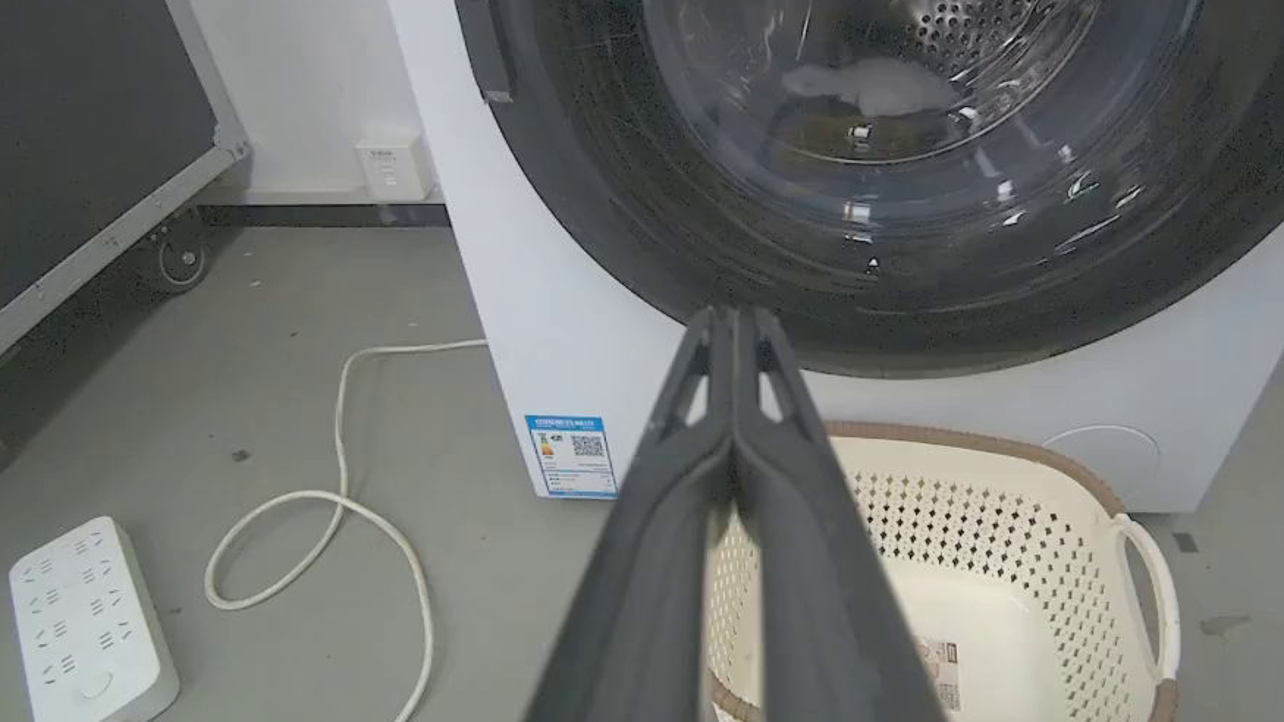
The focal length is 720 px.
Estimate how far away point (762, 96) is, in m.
0.47
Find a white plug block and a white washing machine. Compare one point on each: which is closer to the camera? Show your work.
White plug block: pixel (99, 671), depth ≈ 57.0 cm
White washing machine: pixel (920, 57), depth ≈ 45.4 cm
Comparison: 45.4 < 57.0
Answer: white washing machine
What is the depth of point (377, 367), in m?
0.91
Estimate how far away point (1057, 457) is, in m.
0.54
